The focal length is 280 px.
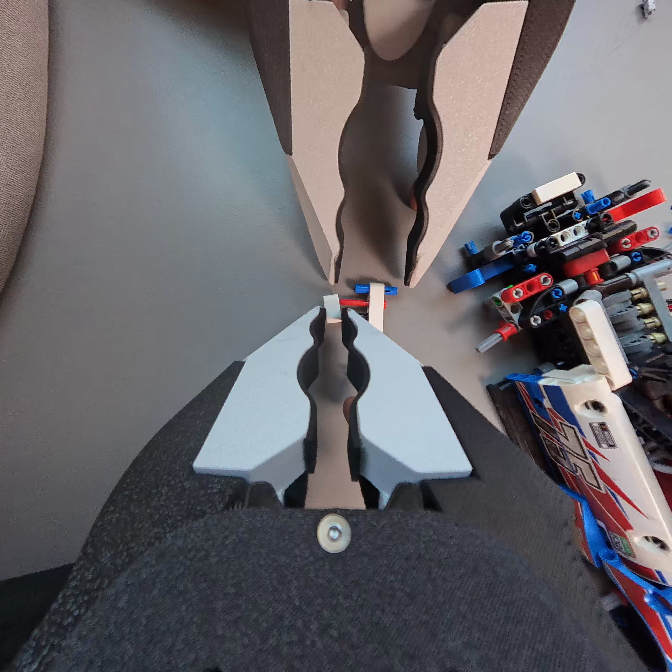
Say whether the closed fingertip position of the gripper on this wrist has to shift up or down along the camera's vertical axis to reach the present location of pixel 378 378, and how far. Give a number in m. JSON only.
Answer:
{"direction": "down", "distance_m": 0.028}

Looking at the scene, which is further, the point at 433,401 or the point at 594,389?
the point at 594,389

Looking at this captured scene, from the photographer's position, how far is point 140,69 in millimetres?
155

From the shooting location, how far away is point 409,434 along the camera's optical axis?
7.2 cm

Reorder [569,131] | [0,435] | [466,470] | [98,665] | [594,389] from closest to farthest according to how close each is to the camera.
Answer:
[98,665] < [466,470] < [594,389] < [0,435] < [569,131]

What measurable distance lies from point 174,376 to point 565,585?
0.538 ft

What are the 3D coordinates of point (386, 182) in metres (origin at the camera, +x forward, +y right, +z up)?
(0.164, 0.029, 0.089)

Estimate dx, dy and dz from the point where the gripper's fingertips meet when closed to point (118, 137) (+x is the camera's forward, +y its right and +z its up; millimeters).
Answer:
(0, -118, 93)

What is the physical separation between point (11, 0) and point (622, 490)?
36.3cm

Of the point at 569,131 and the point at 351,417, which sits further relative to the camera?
the point at 569,131

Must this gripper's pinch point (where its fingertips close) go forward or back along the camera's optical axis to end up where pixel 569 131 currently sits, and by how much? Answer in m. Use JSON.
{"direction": "forward", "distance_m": 0.021}

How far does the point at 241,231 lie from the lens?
157 millimetres

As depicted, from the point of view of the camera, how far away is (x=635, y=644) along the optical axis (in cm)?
14.9

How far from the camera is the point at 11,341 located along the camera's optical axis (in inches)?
5.72

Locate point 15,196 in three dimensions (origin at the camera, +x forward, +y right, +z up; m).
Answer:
(0.140, -0.159, 0.069)

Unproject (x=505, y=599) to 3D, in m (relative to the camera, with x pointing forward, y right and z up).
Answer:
(0.042, 0.026, -0.040)

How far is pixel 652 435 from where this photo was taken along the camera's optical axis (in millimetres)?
114

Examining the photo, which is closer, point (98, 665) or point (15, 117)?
point (98, 665)

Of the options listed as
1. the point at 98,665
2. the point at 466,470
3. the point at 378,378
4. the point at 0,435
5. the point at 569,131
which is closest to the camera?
the point at 98,665

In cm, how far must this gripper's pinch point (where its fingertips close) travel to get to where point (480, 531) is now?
11.5

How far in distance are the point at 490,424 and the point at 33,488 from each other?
21.3 centimetres

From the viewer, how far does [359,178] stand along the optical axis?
0.163 meters

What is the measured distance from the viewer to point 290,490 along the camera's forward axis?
0.152 meters

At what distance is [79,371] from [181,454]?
12.7 centimetres

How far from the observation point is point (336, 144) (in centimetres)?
10.6

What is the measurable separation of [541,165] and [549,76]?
0.185 feet

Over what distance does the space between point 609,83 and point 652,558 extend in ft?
0.864
